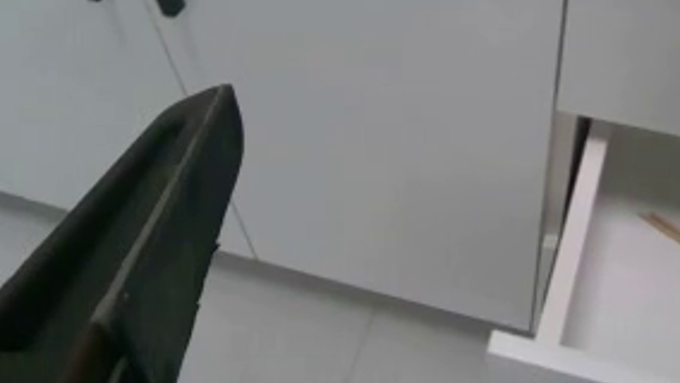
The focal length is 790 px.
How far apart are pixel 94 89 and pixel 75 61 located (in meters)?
0.04

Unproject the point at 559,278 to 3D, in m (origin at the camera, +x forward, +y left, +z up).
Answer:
(0.613, -0.176, -0.070)

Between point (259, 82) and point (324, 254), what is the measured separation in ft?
1.03

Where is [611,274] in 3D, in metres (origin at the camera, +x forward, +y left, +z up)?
(0.757, -0.273, -0.084)

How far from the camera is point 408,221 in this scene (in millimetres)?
890

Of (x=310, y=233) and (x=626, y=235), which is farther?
(x=310, y=233)

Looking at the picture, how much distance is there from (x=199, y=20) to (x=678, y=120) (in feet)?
1.43

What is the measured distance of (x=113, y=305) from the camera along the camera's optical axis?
0.296ft

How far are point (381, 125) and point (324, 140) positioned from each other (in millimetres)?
78

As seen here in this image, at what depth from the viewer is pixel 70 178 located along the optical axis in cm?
108.8

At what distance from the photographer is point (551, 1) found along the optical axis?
0.56 m

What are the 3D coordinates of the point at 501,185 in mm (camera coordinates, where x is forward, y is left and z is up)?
(776, -164, 6)

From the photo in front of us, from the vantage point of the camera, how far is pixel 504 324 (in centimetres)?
101.6

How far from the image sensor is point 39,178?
1126 mm

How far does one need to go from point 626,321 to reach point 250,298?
618mm

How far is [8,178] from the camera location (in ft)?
3.81

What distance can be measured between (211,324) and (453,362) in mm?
353

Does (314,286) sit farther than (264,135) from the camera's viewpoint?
Yes

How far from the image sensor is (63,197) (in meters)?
1.15

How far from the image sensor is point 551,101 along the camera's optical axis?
654 millimetres
